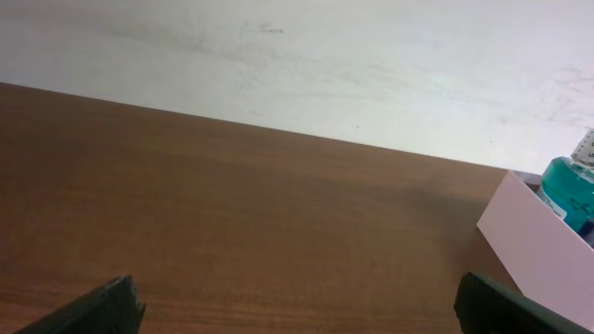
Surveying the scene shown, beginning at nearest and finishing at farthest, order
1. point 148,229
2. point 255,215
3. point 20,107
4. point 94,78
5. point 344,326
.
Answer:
point 344,326 < point 148,229 < point 255,215 < point 20,107 < point 94,78

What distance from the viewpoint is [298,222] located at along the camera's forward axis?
396mm

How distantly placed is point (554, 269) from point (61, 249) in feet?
1.585

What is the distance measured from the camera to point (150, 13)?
539 millimetres

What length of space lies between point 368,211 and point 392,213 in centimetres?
3.4

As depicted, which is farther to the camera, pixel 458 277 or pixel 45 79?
pixel 45 79

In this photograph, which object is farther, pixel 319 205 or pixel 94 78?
pixel 94 78

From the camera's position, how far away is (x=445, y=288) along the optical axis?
0.342 meters

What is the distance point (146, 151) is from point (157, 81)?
174mm

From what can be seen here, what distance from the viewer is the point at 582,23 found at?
1.761 ft

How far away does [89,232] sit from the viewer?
327mm

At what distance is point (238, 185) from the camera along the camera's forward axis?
17.39 inches

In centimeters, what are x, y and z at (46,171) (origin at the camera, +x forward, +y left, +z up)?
(39.9, 29.9, -0.5)

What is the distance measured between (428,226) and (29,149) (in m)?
0.529

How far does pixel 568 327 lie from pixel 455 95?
1.988 ft

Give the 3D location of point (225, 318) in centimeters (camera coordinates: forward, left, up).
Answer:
(27.2, 5.9, -12.4)

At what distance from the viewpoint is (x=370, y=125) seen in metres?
0.627

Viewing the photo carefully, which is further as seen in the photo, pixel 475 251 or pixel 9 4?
pixel 9 4

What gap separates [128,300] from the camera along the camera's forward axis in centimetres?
9.0

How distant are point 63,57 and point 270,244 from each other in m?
0.507

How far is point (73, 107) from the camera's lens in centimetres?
55.8

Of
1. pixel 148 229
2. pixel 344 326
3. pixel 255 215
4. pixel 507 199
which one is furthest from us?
pixel 507 199

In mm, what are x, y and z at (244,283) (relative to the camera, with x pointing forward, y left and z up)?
(306, 49, -107)
